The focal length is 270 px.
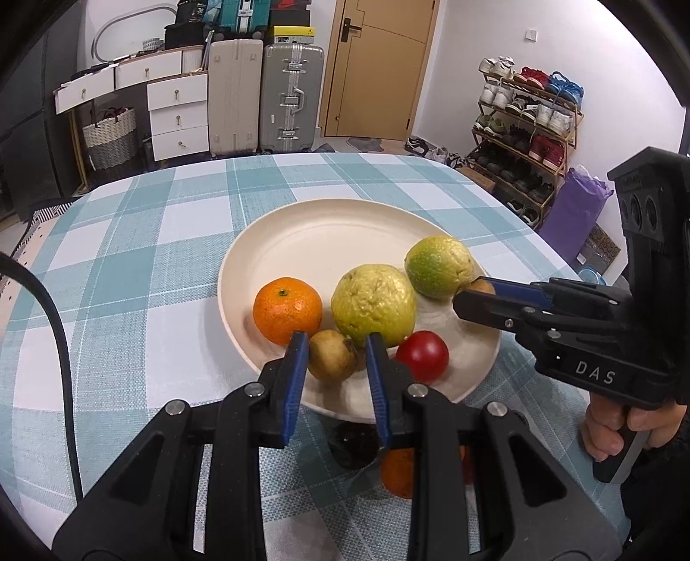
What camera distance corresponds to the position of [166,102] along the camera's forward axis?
1.082 meters

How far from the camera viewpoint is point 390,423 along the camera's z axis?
66 millimetres

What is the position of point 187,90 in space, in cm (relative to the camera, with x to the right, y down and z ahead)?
(-89.1, -106.3, 111.0)

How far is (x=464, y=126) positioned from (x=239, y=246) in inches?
111.89

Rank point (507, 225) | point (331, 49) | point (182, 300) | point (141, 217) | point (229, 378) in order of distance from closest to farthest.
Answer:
point (229, 378) < point (182, 300) < point (141, 217) < point (507, 225) < point (331, 49)

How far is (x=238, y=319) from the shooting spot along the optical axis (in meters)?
0.174

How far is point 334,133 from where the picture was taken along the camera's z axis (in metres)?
2.596

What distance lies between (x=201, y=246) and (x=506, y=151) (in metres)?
2.253

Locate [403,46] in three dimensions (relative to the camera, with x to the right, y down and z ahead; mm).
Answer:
(706, -2399, 2022)

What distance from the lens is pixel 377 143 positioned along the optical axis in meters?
2.735

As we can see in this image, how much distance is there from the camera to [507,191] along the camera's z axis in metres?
1.654

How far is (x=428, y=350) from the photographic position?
155 mm

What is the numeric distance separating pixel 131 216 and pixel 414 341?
14.27 inches

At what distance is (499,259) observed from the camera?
1.045ft

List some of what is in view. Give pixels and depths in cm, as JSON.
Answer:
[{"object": "tomato", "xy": [421, 355], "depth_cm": 15.4}, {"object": "dark fruit", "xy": [355, 444], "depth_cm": 11.7}, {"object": "brown fruit", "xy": [332, 360], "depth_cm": 13.7}]

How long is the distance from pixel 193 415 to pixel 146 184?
41.3 cm

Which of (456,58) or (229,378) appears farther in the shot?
(456,58)

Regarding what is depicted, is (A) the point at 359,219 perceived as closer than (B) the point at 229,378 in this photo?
No
